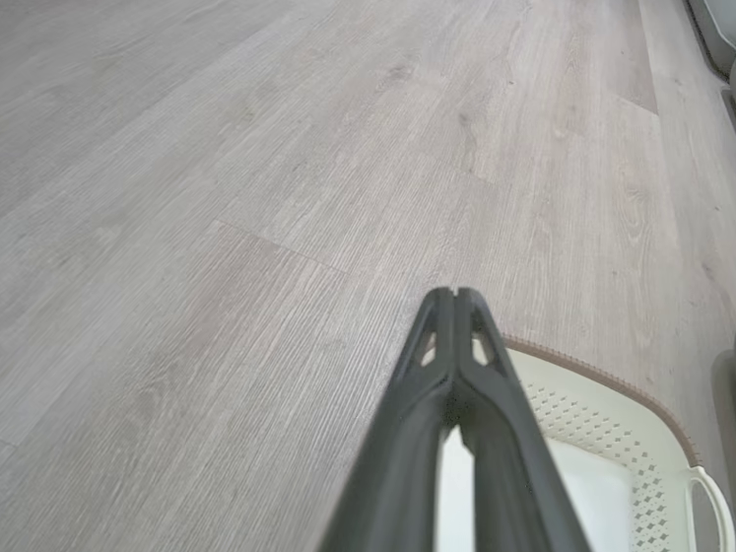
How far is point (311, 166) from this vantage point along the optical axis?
0.76 meters

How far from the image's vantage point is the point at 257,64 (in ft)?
2.92

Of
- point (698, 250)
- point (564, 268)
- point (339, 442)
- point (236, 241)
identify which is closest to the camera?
point (339, 442)

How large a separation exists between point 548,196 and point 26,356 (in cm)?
76.7

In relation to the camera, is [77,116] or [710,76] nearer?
[77,116]

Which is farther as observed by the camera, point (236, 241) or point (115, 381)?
point (236, 241)

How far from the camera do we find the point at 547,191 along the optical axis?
2.829ft

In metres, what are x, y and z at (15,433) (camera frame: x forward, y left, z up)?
(0.490, 0.308, -0.138)

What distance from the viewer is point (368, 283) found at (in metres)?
0.65

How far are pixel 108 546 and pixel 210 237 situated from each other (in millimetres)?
341

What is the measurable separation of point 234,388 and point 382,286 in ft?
0.71

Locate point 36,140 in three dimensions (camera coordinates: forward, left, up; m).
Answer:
(0.694, 0.425, 0.178)

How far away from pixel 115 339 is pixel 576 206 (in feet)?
2.43

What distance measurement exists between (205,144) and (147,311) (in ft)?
0.93

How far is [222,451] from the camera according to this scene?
0.51 meters

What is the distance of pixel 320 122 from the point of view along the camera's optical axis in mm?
834

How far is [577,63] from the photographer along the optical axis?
1265 mm

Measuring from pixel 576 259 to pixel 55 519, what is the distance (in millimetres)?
717

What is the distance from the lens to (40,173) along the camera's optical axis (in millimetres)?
663

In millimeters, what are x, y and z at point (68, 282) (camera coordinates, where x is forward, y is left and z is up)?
(585, 318, -5)

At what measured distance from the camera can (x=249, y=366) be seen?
1.845 feet

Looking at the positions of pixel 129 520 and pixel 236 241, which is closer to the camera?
pixel 129 520

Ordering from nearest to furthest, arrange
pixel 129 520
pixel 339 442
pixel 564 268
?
pixel 129 520 < pixel 339 442 < pixel 564 268
